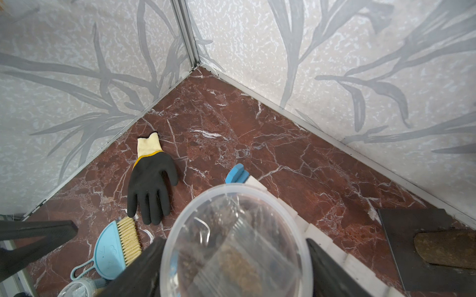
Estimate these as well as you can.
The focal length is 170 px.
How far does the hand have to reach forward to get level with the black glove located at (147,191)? About 26.7 centimeters along the axis.
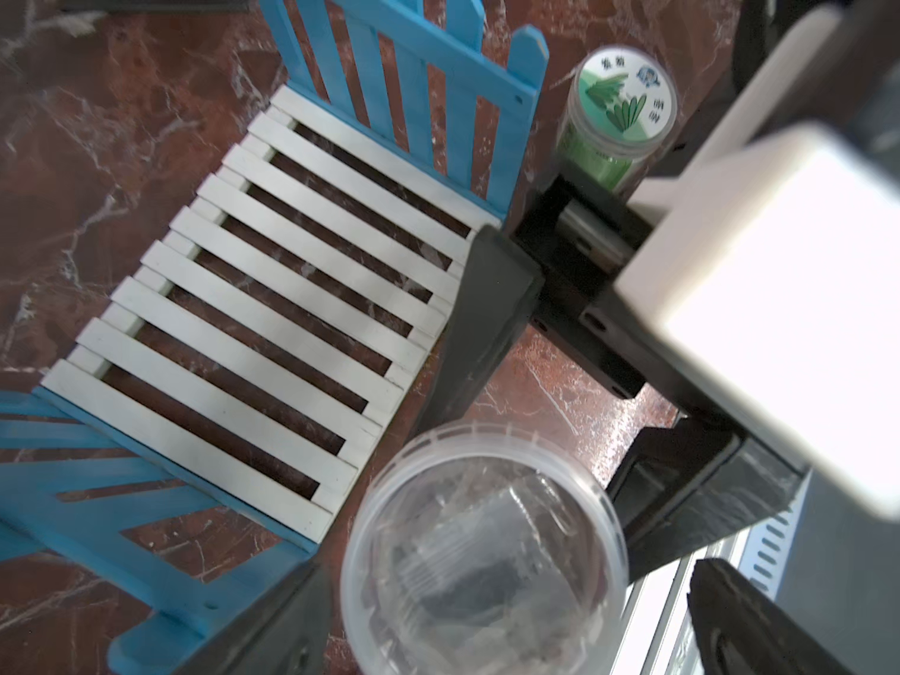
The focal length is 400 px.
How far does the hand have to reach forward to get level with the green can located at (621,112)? About 28.3 centimeters along the axis.
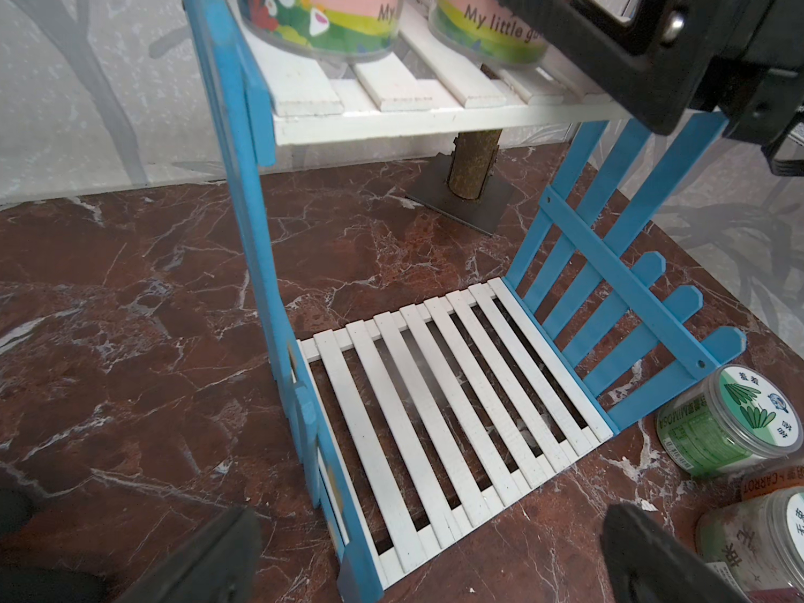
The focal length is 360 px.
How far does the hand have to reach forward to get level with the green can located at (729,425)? About 18.9 centimeters along the axis.
